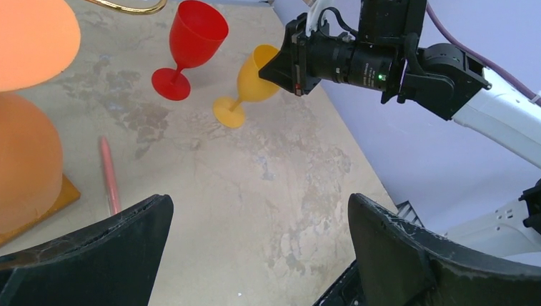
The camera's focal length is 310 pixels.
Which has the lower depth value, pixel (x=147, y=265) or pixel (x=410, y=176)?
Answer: Pixel (x=147, y=265)
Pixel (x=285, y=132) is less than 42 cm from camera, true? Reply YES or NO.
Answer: NO
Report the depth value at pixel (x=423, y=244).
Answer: Approx. 8.4 cm
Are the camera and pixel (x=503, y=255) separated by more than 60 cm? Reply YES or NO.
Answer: NO
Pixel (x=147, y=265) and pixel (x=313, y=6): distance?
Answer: Approx. 34.1 cm
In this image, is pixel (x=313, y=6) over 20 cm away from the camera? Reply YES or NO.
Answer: YES
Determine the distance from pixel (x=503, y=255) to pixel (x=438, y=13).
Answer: Approx. 52.6 cm
